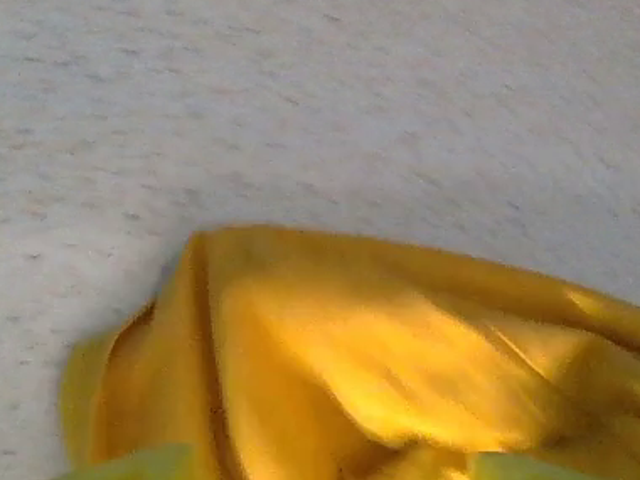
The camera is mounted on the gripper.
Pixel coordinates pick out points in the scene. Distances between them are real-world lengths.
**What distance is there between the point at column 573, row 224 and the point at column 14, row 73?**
It's about 28.2cm.

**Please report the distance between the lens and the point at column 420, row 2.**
I'd estimate 35.1cm.

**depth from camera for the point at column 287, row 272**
I'd say 23.1cm.

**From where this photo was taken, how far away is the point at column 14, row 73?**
I'd say 25.4cm.

